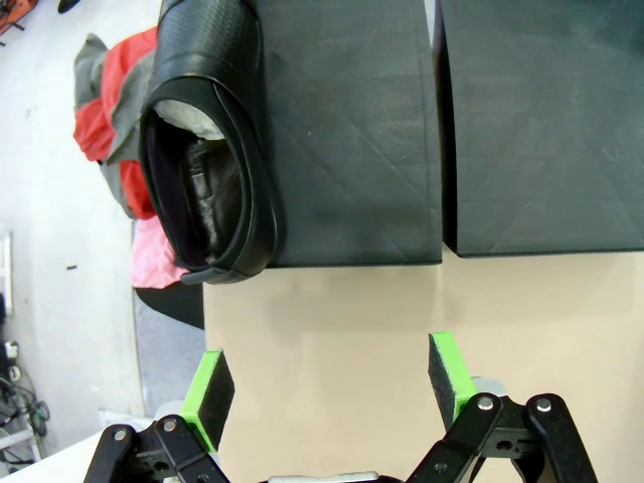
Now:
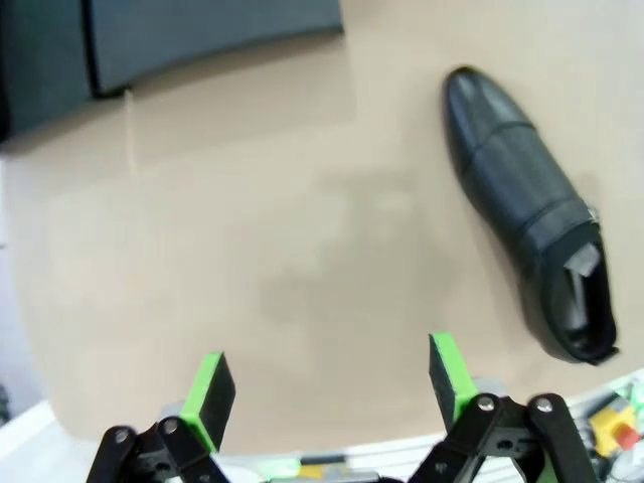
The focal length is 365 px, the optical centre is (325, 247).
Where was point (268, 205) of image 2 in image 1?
[562, 380]
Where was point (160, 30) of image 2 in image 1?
[542, 215]
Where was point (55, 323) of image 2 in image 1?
[281, 460]
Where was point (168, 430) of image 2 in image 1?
on the gripper
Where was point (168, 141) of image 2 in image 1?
[486, 309]
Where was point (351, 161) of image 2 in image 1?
[622, 347]
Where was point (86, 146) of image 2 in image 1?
[375, 287]
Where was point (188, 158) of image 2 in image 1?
[504, 330]
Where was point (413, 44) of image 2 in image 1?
out of view
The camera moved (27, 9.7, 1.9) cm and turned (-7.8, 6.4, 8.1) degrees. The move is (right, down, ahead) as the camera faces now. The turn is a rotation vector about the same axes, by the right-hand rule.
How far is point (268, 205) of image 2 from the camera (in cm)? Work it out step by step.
Match in image 1: (562, 380)
Lens distortion: too large to triangulate
Depth by eye ~ 32.0 cm
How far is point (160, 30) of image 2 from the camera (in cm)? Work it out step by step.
Match in image 1: (542, 215)
Lens distortion: too large to triangulate
Depth by eye ~ 24.2 cm
